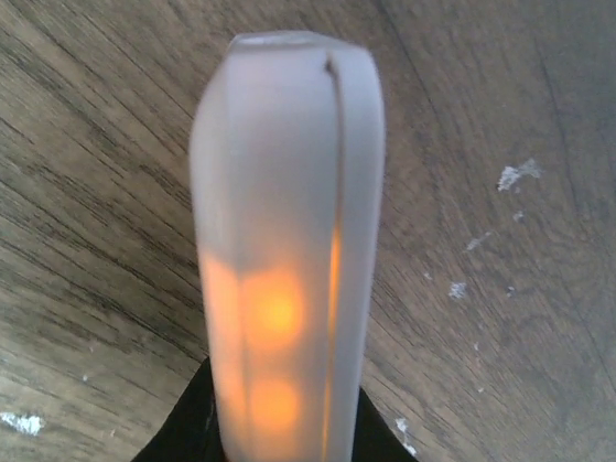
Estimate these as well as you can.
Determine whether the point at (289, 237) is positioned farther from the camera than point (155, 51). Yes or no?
no
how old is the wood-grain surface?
I can't tell its age from a photo.
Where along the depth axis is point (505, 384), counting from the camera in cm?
about 19 centimeters
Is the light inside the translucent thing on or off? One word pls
On
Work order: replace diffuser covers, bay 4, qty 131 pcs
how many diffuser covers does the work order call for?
It calls for 131 pcs.
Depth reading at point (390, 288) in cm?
about 14 centimeters
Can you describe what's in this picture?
A long, pale translucent object with an orange glow in its lower part is seen close up over a worn wood-grain surface, with dark gripper parts at the bottom edge.
